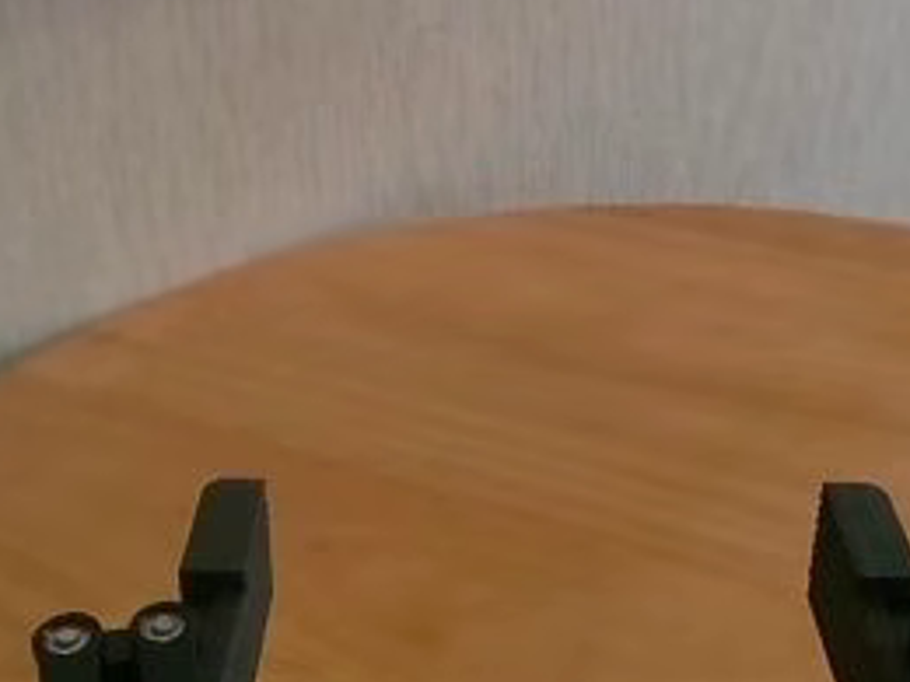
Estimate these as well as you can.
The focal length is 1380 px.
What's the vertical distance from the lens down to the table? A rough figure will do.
It's 0.29 meters up.

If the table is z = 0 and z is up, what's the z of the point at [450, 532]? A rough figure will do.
It's 0.00 meters up.

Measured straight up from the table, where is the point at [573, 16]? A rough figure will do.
Its height is 0.06 meters.

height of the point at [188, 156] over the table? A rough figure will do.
It's 0.05 meters up.

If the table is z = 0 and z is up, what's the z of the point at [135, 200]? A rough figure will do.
Its height is 0.04 meters.

